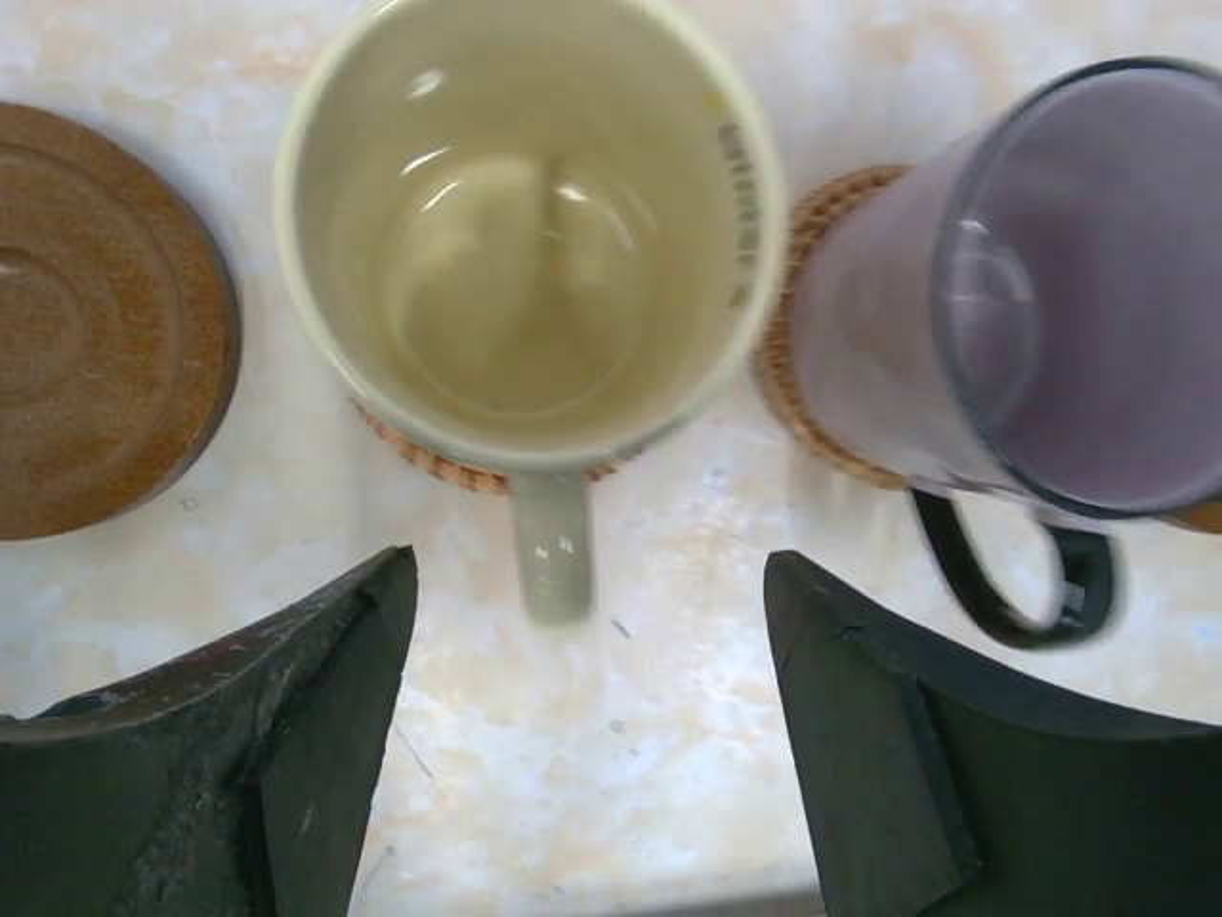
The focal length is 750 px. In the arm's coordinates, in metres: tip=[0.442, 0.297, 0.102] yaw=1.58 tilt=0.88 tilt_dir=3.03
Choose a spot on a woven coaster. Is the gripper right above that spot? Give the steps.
Woven coaster: at (837, 199)
Where the gripper would land: (560, 532)
Offset right in the picture ~ 0.083 m
Offset up in the picture ~ 0.100 m
Picture right, in the arm's axes = (cos(yaw), sin(yaw)) = (cos(1.58), sin(1.58)) = (-0.009, 1.000)
Picture up, in the arm's axes = (-sin(yaw), cos(yaw)) = (-1.000, -0.009)
Move = offset right * picture right + offset up * picture up = 0.083 * (-0.009, 1.000) + 0.100 * (-1.000, -0.009) = (-0.101, 0.082) m
Goal = tip + move = (0.442, 0.297) + (-0.101, 0.082) = (0.341, 0.379) m
Length of the move = sqrt((-0.101)**2 + 0.082**2) = 0.130 m
Lined up (within 0.02 m)? 0.130 >= 0.02, so no
